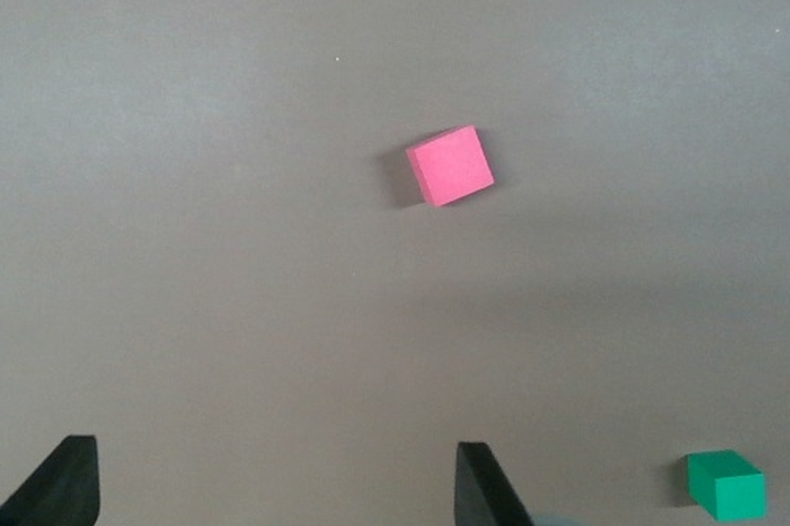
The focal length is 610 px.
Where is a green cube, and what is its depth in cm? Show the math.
Location: (724, 481)
Opposite edges: (727, 451), (727, 520)
Apparent span = 520 - 451 = 69 px
Actual span ≈ 7.1 cm
Depth = focal length · actual span / apparent span = 610 · 7.1 / 69 = 62.8 cm
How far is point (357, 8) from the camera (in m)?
0.60
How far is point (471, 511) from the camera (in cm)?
13.9
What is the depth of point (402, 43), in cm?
60.8
